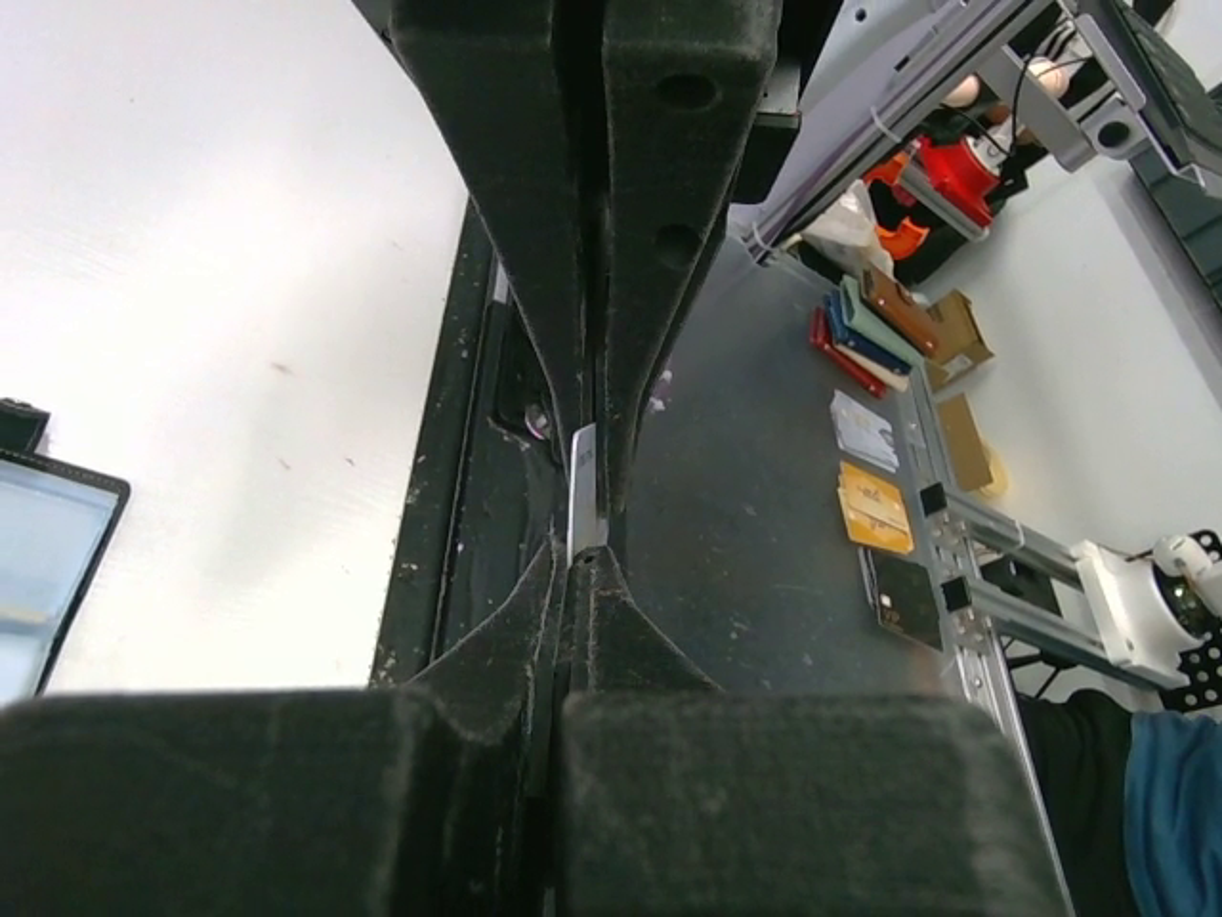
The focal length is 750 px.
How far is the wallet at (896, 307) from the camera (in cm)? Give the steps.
Real size ≈ 11.2 cm
Edge pixels: (863, 277), (938, 345)
Size in pixels = √((938 − 863)² + (345 − 277)²) = 101 px
Distance = focal length × real size / size in pixels = 750 × 11.2 / 101 = 83.2 cm
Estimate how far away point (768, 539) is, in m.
0.616
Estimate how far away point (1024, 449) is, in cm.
240.2
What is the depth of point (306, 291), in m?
0.463
